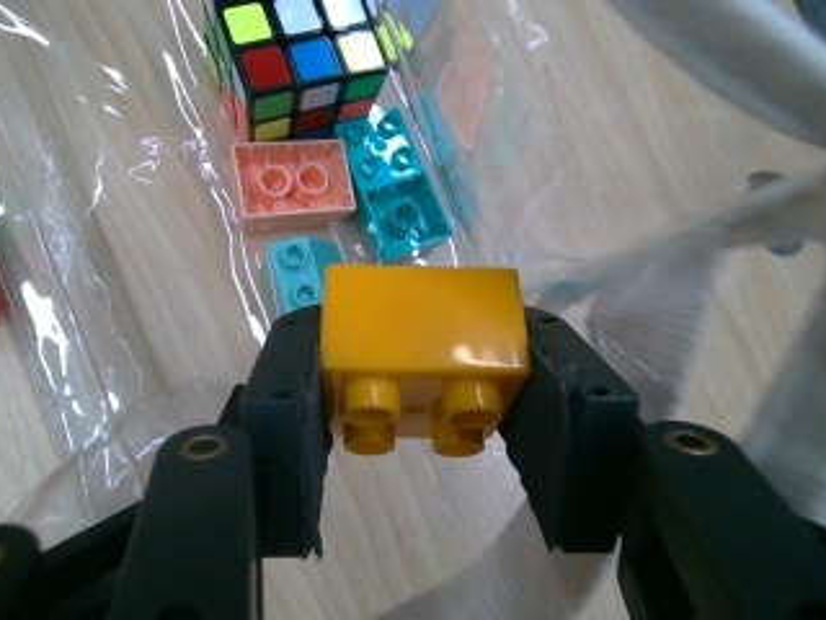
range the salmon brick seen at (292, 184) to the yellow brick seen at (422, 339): 16.0 centimeters
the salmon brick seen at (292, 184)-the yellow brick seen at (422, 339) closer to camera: The yellow brick
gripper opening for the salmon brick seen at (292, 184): 4.6 centimeters
